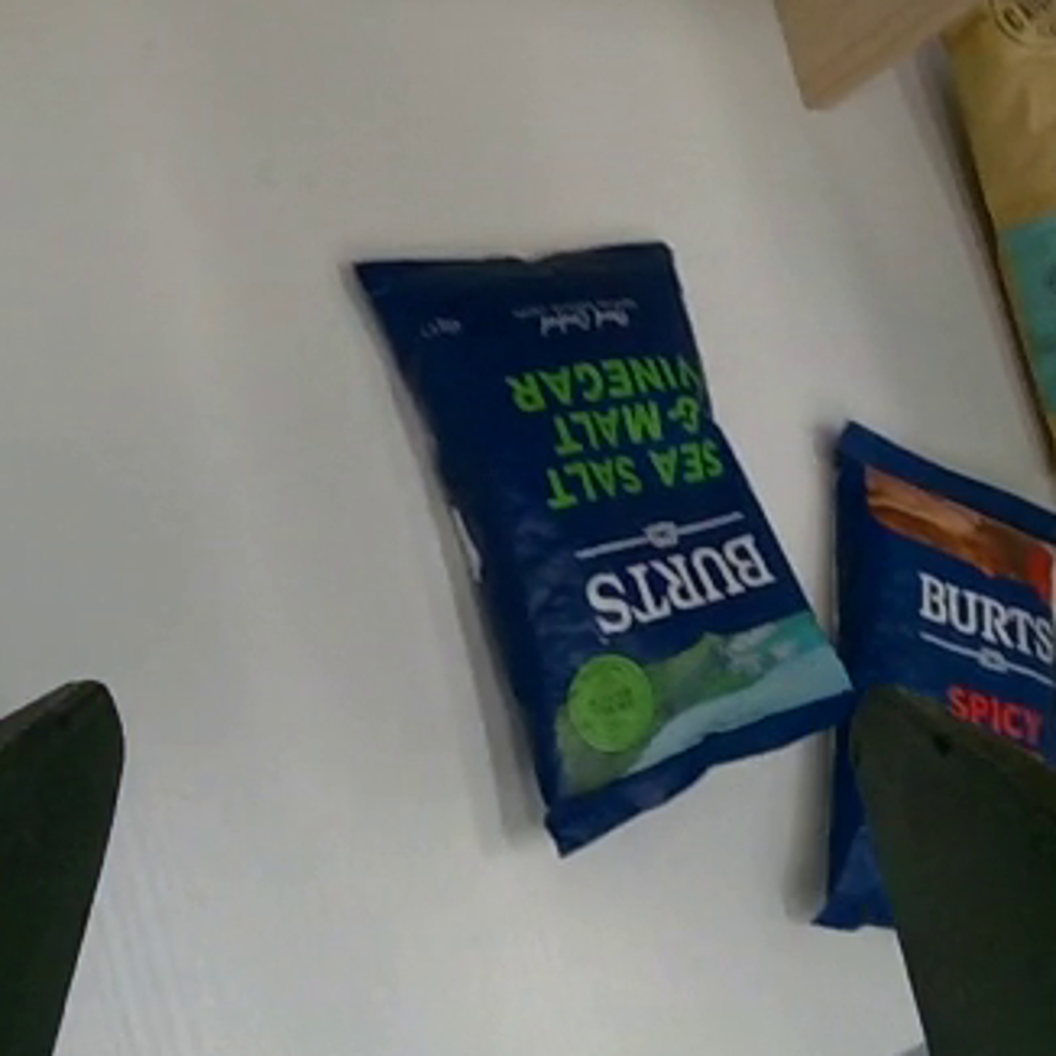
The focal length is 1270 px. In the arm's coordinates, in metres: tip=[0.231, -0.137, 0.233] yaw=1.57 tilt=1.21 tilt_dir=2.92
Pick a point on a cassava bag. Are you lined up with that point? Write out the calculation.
Cassava bag: pixel (941, 555)
Where the gripper would land if lowered vertically: (72, 827)
Error right in the picture ~ 0.317 m
Error up in the picture ~ 0.120 m
Picture right, in the arm's axes = (cos(yaw), sin(yaw)) = (cos(1.57), sin(1.57)) = (0.001, 1.000)
Picture up, in the arm's axes = (-sin(yaw), cos(yaw)) = (-1.000, 0.001)
Move = error right * picture right + error up * picture up = 0.317 * (0.001, 1.000) + 0.120 * (-1.000, 0.001) = (-0.120, 0.317) m
Goal = tip + move = (0.231, -0.137) + (-0.120, 0.317) = (0.111, 0.180) m
Distance to move = sqrt((-0.120)**2 + 0.317**2) = 0.339 m
Lined up (within 0.02 m)? 0.339 >= 0.02, so no
